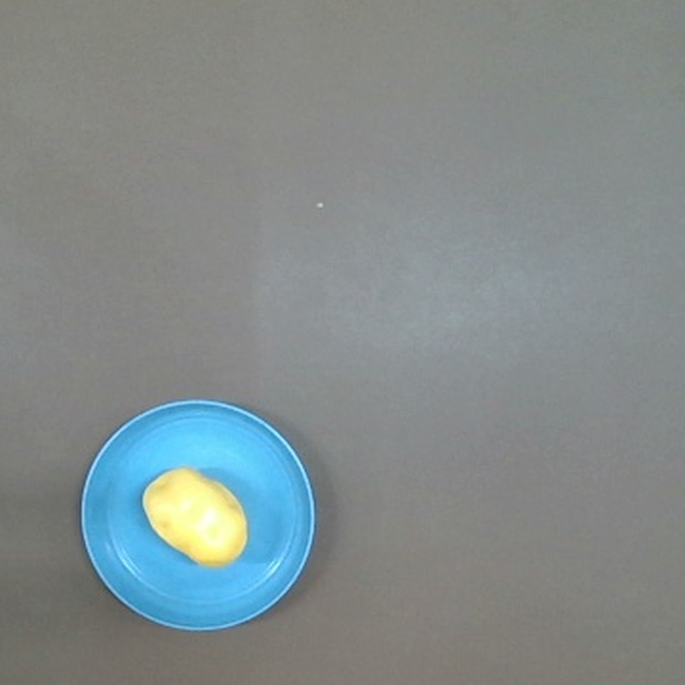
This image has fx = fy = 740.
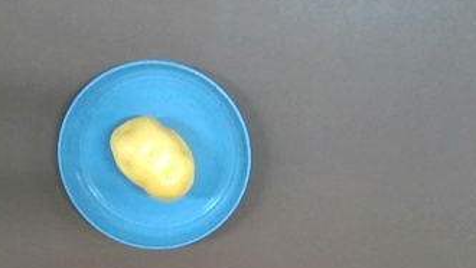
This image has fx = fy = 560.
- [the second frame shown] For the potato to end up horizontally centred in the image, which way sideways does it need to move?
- right
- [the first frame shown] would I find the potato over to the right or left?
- left
